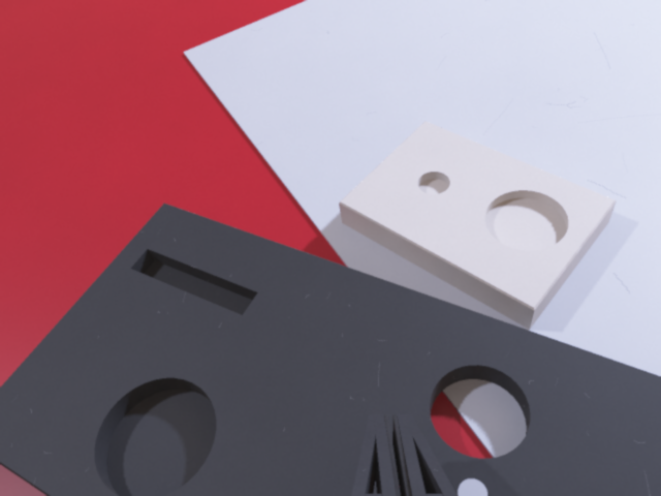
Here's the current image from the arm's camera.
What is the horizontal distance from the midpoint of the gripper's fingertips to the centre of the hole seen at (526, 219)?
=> about 8.2 cm
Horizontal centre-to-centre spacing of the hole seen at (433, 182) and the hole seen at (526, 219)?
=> about 3.2 cm
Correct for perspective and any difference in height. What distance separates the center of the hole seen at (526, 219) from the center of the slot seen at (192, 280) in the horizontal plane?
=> about 10.3 cm
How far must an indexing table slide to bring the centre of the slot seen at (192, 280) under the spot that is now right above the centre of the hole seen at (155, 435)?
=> about 4.9 cm
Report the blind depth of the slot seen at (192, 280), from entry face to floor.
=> about 0.6 cm
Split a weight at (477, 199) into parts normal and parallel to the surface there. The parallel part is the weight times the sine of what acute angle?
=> about 0°
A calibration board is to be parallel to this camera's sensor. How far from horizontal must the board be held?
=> about 39°
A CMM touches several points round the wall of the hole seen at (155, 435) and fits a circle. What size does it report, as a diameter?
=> about 3.2 cm
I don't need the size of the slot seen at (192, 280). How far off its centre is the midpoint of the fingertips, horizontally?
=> about 8.2 cm
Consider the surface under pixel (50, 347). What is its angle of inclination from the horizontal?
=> about 0°
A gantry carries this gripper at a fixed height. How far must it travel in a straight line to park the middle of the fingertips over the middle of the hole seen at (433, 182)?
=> about 9.0 cm
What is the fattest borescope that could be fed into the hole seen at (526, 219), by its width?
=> about 2.4 cm
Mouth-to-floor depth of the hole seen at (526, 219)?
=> about 0.4 cm
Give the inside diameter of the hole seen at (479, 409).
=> about 2.4 cm
